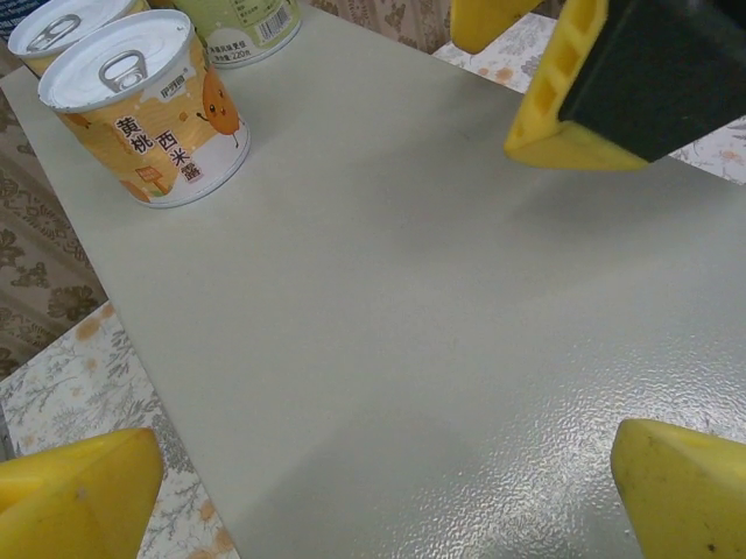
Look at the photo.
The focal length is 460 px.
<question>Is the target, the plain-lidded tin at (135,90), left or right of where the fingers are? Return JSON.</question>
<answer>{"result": "left"}</answer>
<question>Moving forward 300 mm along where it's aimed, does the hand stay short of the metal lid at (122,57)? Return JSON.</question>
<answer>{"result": false}</answer>
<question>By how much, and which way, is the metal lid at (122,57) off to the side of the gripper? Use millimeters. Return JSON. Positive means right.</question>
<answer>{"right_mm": -118}</answer>
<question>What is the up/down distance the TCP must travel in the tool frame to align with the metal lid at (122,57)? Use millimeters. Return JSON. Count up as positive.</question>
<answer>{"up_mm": 74}</answer>
